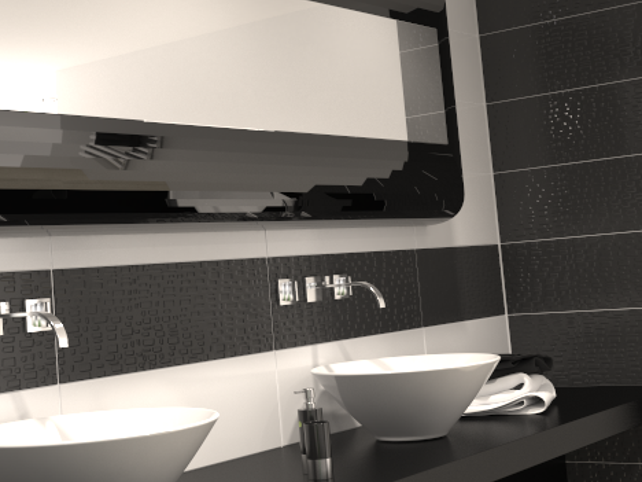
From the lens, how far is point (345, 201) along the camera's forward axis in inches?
145

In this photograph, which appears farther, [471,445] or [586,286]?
[586,286]

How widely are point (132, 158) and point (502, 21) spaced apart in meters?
2.39

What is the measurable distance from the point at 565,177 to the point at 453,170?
76 cm

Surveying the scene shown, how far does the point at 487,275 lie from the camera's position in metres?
4.78

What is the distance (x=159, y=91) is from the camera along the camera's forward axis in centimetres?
295

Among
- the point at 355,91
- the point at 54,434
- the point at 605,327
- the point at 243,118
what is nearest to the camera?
the point at 54,434

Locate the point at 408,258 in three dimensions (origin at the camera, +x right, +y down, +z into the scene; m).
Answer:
(0.30, 0.06, 4.31)

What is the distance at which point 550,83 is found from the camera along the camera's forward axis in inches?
186

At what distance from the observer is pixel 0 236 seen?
9.21 ft

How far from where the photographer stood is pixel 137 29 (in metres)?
2.90

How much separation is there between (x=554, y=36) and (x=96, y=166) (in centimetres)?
247

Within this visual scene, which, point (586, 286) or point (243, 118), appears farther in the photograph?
point (586, 286)

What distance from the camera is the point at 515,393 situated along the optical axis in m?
4.00

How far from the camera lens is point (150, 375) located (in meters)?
3.21

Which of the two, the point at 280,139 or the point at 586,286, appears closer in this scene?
the point at 280,139

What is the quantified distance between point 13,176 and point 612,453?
284 cm

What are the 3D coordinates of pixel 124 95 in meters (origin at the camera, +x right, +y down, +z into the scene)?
(-0.47, -0.34, 2.84)

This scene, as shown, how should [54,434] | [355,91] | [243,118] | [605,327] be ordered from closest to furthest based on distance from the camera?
[54,434] → [243,118] → [355,91] → [605,327]

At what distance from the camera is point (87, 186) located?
109 inches

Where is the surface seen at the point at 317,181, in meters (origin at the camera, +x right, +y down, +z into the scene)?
(-0.01, -0.17, 3.51)

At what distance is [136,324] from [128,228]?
10.9 inches

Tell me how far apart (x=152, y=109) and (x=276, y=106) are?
0.50 m
